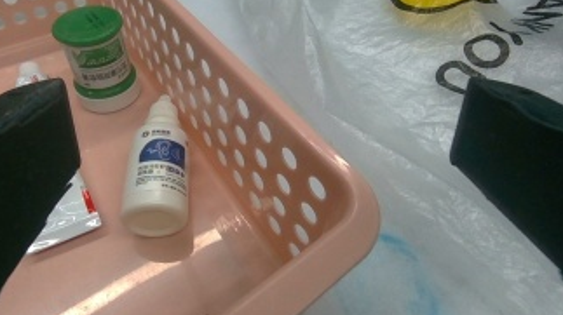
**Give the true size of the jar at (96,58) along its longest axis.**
Approximately 6.5cm.

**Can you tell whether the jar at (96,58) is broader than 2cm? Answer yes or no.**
Yes.

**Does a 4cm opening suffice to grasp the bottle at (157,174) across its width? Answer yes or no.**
Yes.

